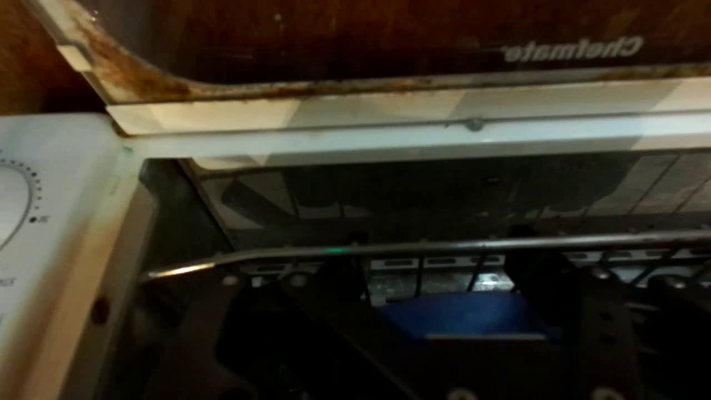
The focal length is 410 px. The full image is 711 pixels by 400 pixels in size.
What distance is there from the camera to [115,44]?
11.0 centimetres

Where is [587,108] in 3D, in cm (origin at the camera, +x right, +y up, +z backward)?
(7.3, 3.0, -13.0)

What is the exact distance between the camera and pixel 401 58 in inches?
5.69

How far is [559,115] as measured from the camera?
0.433ft

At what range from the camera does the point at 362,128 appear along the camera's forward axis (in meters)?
0.135

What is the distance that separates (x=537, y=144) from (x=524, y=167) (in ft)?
0.104

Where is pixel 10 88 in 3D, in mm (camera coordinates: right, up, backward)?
(-134, 43, -157)

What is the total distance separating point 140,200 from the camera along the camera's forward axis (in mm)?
131

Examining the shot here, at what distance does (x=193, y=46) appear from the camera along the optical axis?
0.453 ft

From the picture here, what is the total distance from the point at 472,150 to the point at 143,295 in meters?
0.115

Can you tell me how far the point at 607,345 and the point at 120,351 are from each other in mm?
123

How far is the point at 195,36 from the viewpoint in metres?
0.136

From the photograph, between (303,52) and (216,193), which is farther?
(216,193)

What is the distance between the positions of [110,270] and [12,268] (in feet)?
0.070

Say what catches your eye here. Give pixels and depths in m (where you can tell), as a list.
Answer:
- glass door [355, 39]
- control panel [56, 183]: 0.119 m

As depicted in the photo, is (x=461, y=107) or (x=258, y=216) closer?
(x=461, y=107)

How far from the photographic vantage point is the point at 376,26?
135 mm

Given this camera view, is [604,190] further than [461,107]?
Yes
